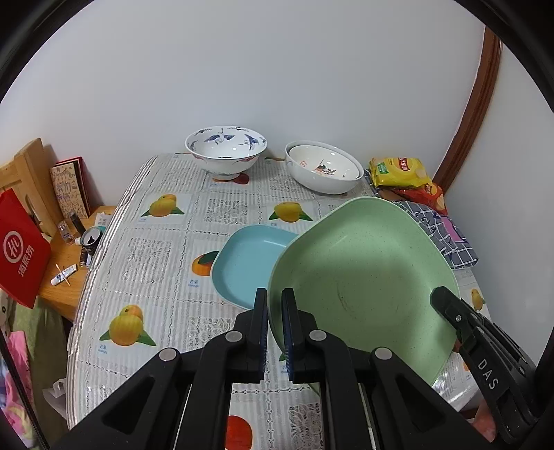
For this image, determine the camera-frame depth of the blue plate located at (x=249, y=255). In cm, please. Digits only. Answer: 32.1
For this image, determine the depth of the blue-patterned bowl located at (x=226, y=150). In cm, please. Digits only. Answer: 49.3
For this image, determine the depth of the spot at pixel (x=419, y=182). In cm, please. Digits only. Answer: 47.5
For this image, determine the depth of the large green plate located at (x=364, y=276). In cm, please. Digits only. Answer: 14.8
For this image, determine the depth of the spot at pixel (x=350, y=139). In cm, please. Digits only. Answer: 53.8
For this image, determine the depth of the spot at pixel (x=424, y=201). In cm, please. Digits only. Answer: 50.7
